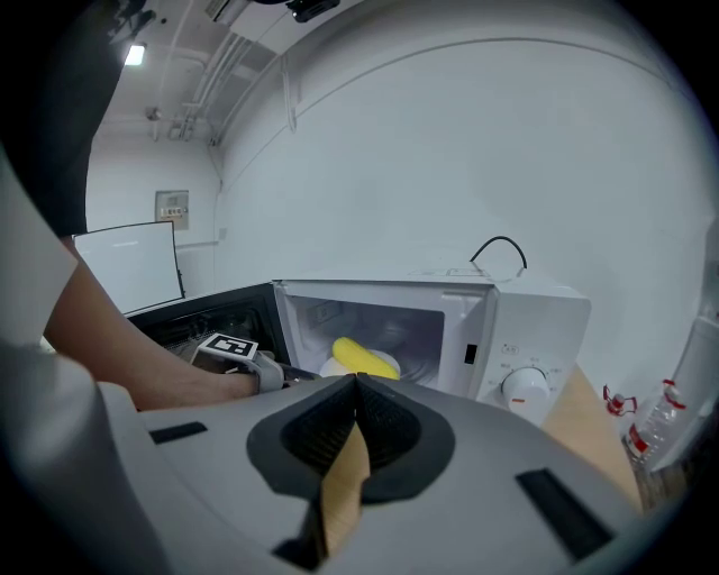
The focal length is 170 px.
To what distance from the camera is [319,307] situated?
1.343ft

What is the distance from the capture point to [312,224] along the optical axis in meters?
0.950

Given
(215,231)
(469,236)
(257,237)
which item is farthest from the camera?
(215,231)

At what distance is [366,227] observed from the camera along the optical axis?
775 mm

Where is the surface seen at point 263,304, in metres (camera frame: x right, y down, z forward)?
(-0.170, 0.030, 0.274)

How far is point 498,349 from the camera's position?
10.5 cm

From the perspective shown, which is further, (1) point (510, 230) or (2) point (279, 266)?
(2) point (279, 266)

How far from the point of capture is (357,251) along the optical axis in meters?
0.830

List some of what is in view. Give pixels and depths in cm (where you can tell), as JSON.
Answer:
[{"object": "white plate", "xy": [335, 368]}, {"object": "corn", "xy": [362, 357], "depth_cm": 28.3}]

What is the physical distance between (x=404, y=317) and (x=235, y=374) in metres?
0.386

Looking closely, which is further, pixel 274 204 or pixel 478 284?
pixel 274 204

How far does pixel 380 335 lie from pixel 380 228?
492 mm

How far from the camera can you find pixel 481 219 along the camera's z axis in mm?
520

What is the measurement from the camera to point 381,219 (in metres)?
0.729

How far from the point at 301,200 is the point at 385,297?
1031 mm

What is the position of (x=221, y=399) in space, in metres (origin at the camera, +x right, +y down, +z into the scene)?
(-0.118, 0.095, 0.105)

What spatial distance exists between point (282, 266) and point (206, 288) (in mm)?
1484

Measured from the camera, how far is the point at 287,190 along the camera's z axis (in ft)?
3.311
